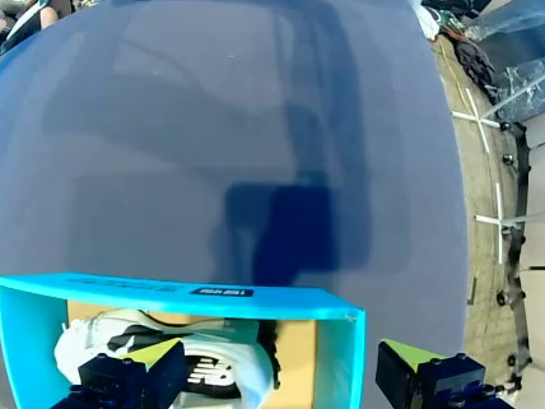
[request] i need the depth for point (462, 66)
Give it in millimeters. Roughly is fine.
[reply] approximately 1363 millimetres
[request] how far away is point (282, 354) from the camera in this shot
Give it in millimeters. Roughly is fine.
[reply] approximately 285 millimetres
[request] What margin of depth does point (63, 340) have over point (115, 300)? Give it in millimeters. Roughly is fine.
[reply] approximately 59 millimetres
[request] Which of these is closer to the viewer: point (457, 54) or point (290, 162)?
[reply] point (290, 162)
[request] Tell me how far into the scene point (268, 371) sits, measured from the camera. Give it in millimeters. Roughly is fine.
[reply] approximately 205 millimetres
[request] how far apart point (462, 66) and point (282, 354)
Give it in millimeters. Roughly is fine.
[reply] approximately 2071 millimetres
